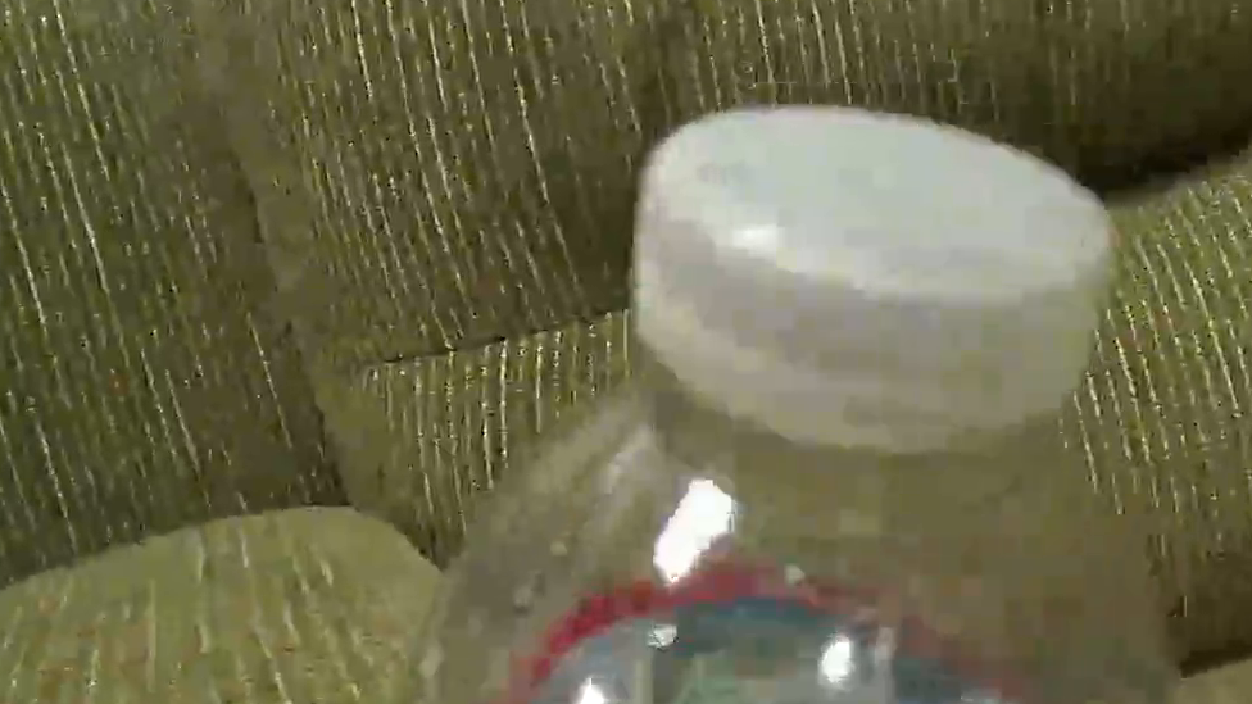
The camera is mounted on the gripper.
the white cap measured width: 28 millimetres
range to the white cap: 69 millimetres
